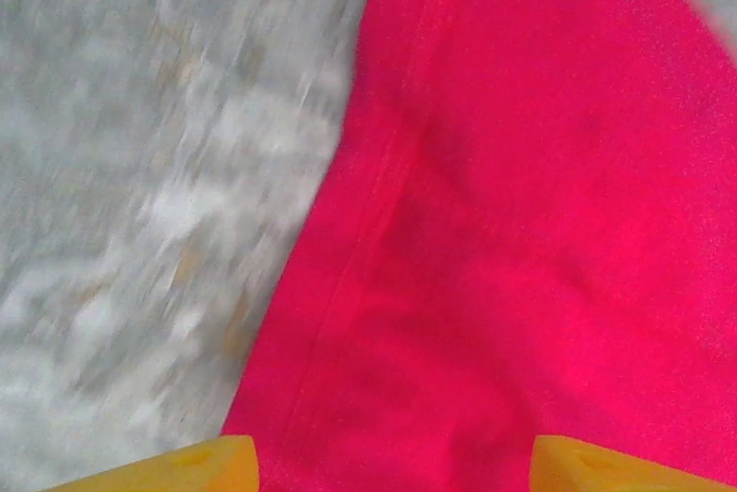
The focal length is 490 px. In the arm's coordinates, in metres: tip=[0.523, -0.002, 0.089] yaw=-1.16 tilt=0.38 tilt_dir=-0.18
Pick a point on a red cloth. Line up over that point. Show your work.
Red cloth: pixel (536, 250)
Spot straight below the gripper: (348, 363)
Gap right in the image ≈ 0.063 m
Gap up in the image ≈ 0.035 m
Image right, in the arm's axes = (cos(yaw), sin(yaw)) = (cos(-1.16), sin(-1.16)) = (0.399, -0.917)
Image up, in the arm's axes = (-sin(yaw), cos(yaw)) = (0.917, 0.399)
Move = gap right × image right + gap up × image up = 0.063 × (0.399, -0.917) + 0.035 × (0.917, 0.399) = (0.057, -0.044) m
Target = tip + move = (0.523, -0.002) + (0.057, -0.044) = (0.580, -0.046) m
Distance to move = √(0.057² + (-0.044)²) = 0.072 m
Lined up before moving (within 0.02 m)? 0.072 ≥ 0.02, so no
